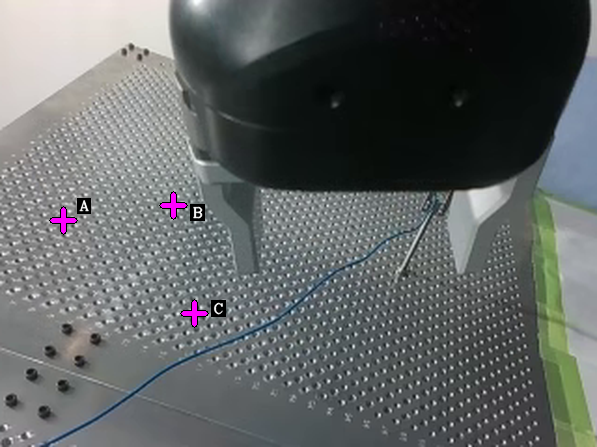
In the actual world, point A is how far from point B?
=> about 13.6 centimeters
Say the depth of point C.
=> about 63.2 centimeters
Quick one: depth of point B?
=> about 76.9 centimeters
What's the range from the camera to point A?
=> about 69.6 centimeters
